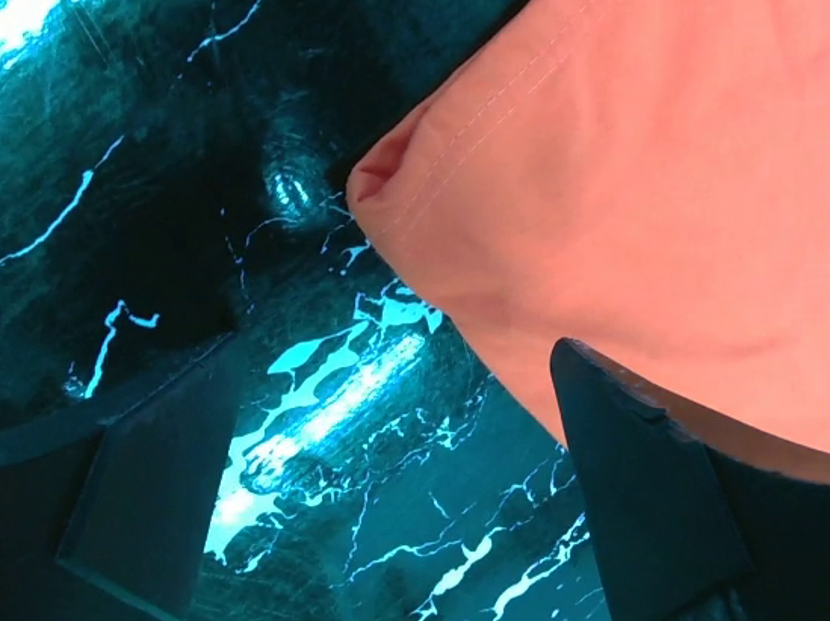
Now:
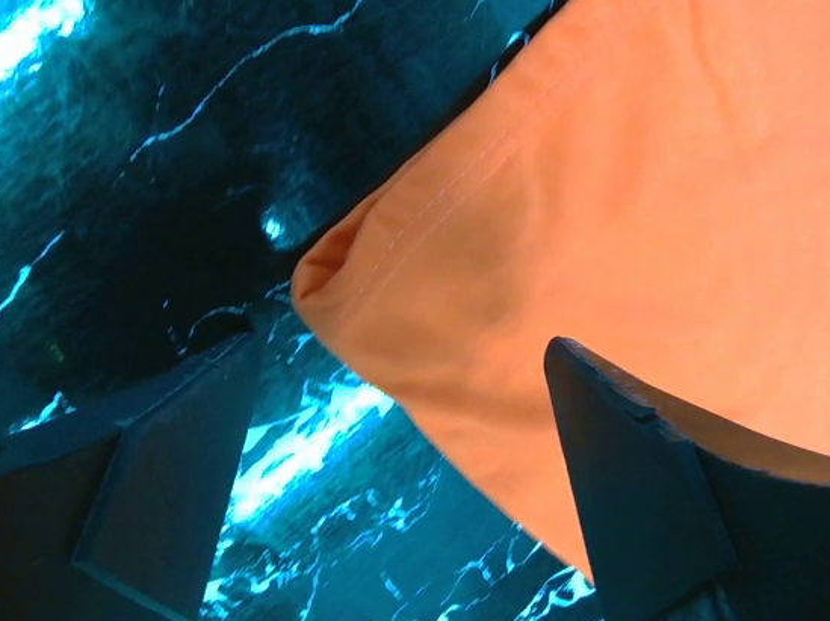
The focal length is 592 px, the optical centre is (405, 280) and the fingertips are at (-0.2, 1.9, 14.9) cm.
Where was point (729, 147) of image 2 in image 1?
[782, 59]
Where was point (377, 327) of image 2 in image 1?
[428, 239]
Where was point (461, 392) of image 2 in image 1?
[510, 309]
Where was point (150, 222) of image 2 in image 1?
[207, 127]
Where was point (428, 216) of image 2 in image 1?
[479, 125]
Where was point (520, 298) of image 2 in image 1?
[569, 213]
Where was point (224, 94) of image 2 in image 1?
out of view
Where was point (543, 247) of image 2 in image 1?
[593, 159]
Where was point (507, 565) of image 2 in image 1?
[550, 488]
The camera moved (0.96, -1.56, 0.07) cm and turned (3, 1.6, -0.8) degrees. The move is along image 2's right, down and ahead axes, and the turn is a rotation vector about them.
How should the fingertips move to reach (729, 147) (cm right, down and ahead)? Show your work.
Match in image 1: (782, 59)
Lens distortion: small
With the camera's turn undone = (782, 59) rotated by (-3, -1.6, 0.8) degrees = (756, 102)
Disparity in y = 102 - 147 = -45 px
Pixels from centre = 102 - 280 = -178 px
Depth = (focal length * move down - pixels from centre * move ahead) / disparity = (592 * (-1.56) - (-178) * 0.07) / (-45) = (-923.52 - (-12.46)) / (-45) = -911.06 / (-45) = 20.2 cm
Right of the camera = (x - centre x) * depth / focal length = (729 - 405) * 20.2 / 592 = 11.1 cm
Down from the camera = (y - centre y) * depth / focal length = (147 - 280) * 20.2 / 592 = -4.5 cm
From the fingertips = (right, down, depth) - fingertips = (11.1, -4.5, 20.2) - (-0.2, 1.9, 14.9) = (11.3, -6.4, 5.3) cm
If I closed now, would that point be between the fingertips? no
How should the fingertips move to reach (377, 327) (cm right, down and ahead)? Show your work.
Match in image 1: (428, 239)
Lens distortion: small
With the camera's turn undone = (428, 239) rotated by (-3, -1.6, 0.8) degrees = (412, 270)
Disparity in y = 270 - 327 = -57 px
Pixels from centre = 270 - 280 = -10 px
Depth = (focal length * move down - pixels from centre * move ahead) / disparity = (592 * (-1.56) - (-10) * 0.07) / (-57) = (-923.52 - (-0.7)) / (-57) = -922.82 / (-57) = 16.2 cm
Right of the camera = (x - centre x) * depth / focal length = (377 - 405) * 16.2 / 592 = -0.8 cm
Down from the camera = (y - centre y) * depth / focal length = (327 - 280) * 16.2 / 592 = 1.3 cm
From the fingertips = (right, down, depth) - fingertips = (-0.8, 1.3, 16.2) - (-0.2, 1.9, 14.9) = (-0.6, -0.6, 1.3) cm
If I closed now, would that point be between the fingertips? maybe
